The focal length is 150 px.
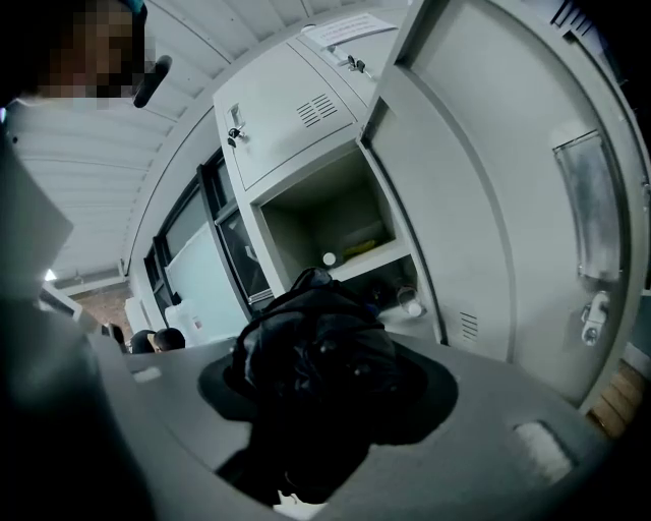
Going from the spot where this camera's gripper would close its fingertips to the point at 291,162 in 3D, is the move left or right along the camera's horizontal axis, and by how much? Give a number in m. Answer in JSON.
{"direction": "left", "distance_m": 0.055}

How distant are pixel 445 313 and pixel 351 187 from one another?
0.485 m

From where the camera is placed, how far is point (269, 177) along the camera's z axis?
0.267 m

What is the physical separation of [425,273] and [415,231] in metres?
0.068

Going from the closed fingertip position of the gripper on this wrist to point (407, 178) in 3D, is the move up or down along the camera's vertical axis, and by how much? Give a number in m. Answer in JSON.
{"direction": "up", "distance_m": 0.155}

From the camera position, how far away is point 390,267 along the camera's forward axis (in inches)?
23.44

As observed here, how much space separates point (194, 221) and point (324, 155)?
1.895m

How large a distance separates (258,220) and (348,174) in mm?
282

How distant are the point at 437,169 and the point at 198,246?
75.57 inches

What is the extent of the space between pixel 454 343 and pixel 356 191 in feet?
1.906

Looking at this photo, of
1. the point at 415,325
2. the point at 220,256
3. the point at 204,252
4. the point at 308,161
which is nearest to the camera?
the point at 308,161

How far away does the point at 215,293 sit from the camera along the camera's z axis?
1351 mm

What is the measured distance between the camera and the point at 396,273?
0.588 meters

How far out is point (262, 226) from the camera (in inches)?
11.76

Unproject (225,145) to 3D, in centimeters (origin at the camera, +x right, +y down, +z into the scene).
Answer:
(-24.4, -27.1, 28.5)

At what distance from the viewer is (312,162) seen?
24.6cm

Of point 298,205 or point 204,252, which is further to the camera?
point 204,252

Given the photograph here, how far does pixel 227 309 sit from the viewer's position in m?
1.316

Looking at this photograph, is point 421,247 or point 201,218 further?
point 201,218

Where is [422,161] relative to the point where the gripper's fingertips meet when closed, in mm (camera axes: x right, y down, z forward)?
(113, -157, 29)

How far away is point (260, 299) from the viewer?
3.828 feet

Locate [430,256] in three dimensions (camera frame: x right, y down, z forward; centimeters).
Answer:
(15.4, 0.1, 20.0)

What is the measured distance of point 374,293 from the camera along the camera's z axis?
0.505 m

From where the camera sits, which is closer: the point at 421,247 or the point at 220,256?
the point at 421,247

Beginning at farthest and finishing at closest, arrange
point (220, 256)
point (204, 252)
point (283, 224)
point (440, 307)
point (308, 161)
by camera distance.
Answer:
point (204, 252) > point (220, 256) > point (283, 224) > point (308, 161) > point (440, 307)

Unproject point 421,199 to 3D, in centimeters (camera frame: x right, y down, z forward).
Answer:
(12.1, -7.1, 16.9)

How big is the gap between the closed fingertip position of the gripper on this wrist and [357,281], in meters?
0.555
